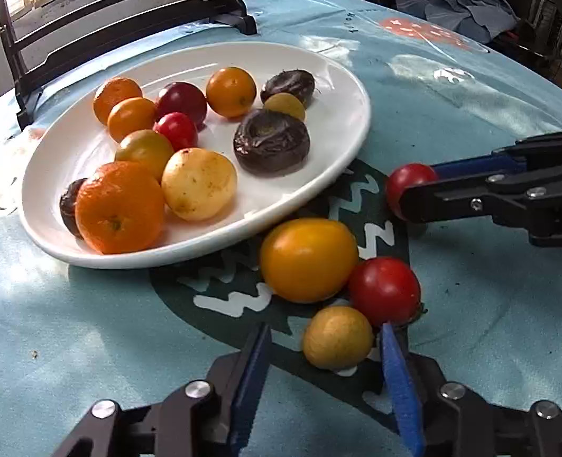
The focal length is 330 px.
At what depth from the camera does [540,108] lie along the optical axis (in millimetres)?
249

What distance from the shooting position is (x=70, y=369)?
0.126 metres

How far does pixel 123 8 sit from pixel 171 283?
1.059 m

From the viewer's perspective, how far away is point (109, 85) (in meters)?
0.229

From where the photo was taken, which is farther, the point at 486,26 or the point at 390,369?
the point at 486,26

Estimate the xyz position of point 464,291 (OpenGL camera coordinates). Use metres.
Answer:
(0.091, -0.031, -0.142)

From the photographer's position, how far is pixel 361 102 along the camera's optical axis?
195mm

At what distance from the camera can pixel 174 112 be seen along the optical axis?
20.7 cm

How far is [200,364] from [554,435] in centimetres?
13.1

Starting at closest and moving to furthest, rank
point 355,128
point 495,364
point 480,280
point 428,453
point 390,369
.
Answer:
point 428,453 < point 390,369 < point 495,364 < point 480,280 < point 355,128

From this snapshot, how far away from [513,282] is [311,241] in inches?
4.53

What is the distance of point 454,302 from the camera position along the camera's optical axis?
0.139 m

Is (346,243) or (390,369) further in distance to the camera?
(346,243)

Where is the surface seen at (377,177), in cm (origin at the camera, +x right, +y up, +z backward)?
(5.9, 3.2, -19.2)

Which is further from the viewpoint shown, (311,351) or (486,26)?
(486,26)

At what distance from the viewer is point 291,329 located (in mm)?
137

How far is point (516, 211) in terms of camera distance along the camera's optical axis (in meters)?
0.089

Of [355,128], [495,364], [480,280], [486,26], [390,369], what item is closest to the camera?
[390,369]

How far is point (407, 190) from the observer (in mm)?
140

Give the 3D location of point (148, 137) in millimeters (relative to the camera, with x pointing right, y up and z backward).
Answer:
(-76, 51, -169)

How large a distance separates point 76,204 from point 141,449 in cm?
11.1

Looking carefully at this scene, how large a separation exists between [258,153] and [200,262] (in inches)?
2.64

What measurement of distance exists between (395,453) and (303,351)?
0.184ft
